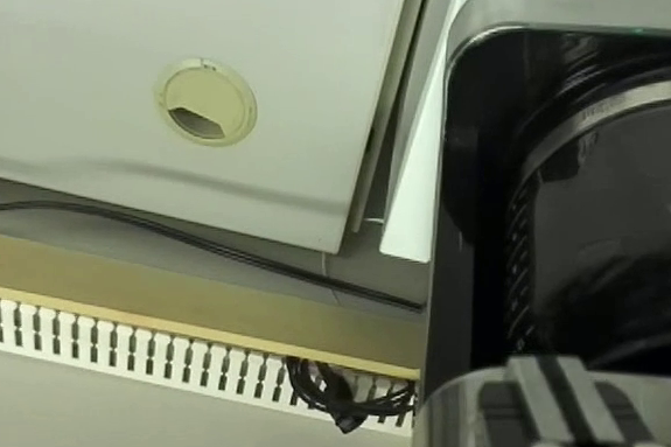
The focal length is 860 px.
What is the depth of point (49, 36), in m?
0.596
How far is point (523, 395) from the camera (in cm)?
15.6
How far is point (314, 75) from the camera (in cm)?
60.0
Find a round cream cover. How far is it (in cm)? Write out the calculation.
Location: (210, 92)
Edge pixels: (172, 68), (243, 139)
Apparent size = √((243 - 172)² + (139 - 68)²) = 100 px
Physical size ≈ 7.0 cm
Depth = focal length · physical size / apparent size = 860 · 7.0 / 100 = 60.2 cm
